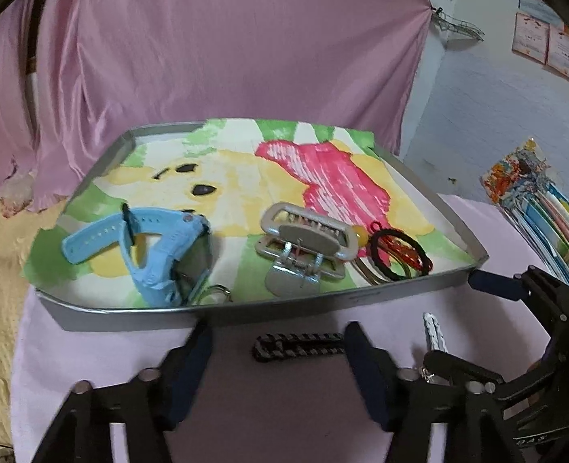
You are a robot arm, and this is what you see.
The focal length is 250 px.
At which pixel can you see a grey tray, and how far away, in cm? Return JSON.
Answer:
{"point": [241, 313], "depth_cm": 11.4}
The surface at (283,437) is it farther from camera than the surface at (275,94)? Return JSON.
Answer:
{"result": false}
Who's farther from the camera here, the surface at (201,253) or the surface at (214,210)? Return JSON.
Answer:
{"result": "surface at (214,210)"}
